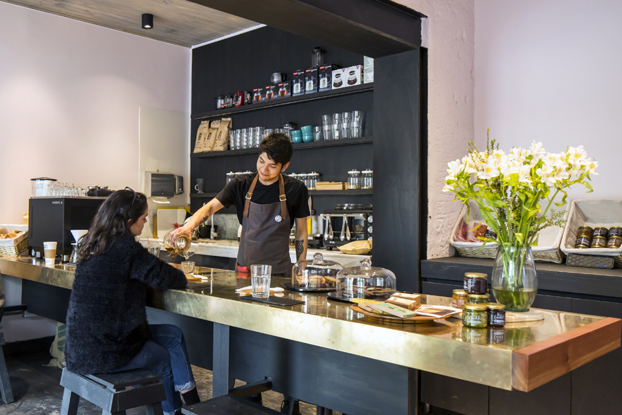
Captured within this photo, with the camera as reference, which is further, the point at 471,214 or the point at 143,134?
the point at 143,134

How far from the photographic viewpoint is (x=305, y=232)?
329 cm

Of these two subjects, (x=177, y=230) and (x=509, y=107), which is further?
(x=509, y=107)

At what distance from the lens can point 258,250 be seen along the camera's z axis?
321 centimetres

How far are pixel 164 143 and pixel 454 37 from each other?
370 centimetres

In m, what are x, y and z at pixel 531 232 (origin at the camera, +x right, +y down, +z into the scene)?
(0.78, 0.09, 1.86)

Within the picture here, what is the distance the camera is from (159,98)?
602cm

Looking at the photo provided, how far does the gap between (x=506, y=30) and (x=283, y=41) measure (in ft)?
7.85

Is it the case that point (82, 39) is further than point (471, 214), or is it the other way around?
point (82, 39)

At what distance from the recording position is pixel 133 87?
577cm

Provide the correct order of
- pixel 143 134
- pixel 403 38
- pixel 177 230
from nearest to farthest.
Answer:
1. pixel 177 230
2. pixel 403 38
3. pixel 143 134

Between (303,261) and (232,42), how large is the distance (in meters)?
4.21

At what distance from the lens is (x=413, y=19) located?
10.5 ft

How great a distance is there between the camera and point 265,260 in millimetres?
3193

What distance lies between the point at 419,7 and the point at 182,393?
2.50 meters

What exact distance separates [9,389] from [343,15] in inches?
121

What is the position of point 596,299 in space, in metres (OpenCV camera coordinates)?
(1.39, 0.45, 2.58)

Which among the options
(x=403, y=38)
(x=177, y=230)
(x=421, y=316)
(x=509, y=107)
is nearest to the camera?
(x=421, y=316)

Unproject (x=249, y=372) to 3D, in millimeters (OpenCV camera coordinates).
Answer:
(-282, 752, 2416)

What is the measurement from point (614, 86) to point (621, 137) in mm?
322

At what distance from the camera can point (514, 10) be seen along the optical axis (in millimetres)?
3623

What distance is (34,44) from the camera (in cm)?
500

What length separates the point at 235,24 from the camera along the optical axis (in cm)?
560
